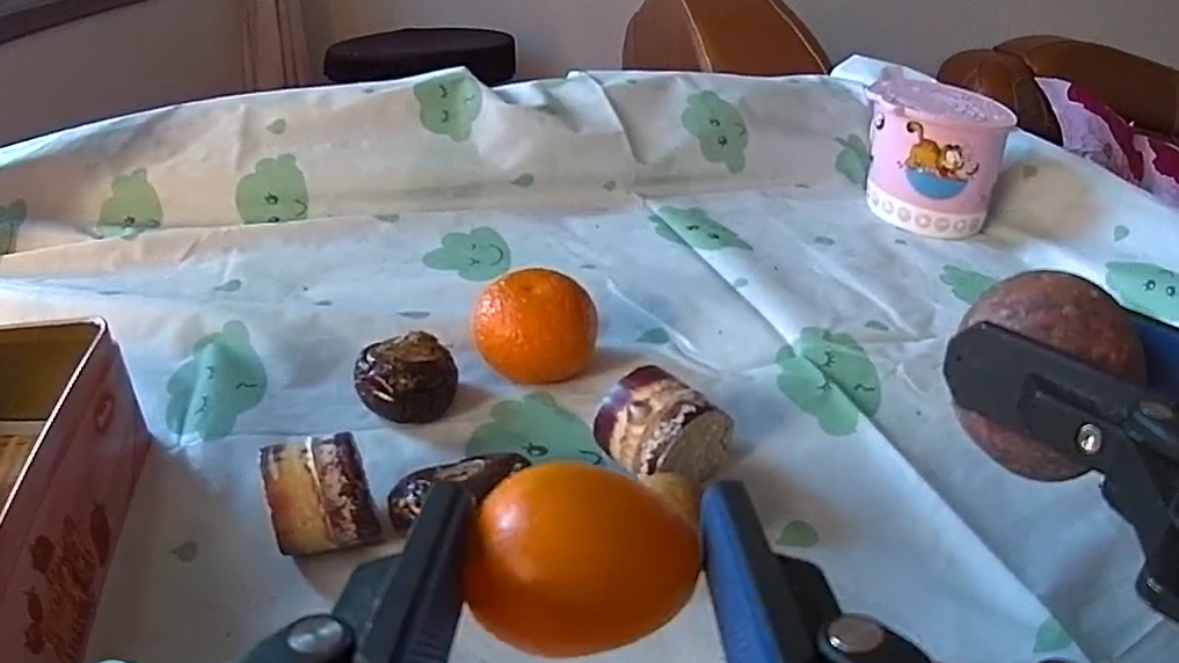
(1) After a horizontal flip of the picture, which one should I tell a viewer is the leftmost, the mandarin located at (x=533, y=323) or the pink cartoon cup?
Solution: the pink cartoon cup
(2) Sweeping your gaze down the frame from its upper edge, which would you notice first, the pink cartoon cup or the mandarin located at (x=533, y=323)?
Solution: the pink cartoon cup
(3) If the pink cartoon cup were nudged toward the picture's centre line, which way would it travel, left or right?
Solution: left
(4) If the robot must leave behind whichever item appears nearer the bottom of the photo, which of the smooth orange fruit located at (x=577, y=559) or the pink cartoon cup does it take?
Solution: the pink cartoon cup
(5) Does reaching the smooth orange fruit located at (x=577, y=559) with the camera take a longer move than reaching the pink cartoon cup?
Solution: no
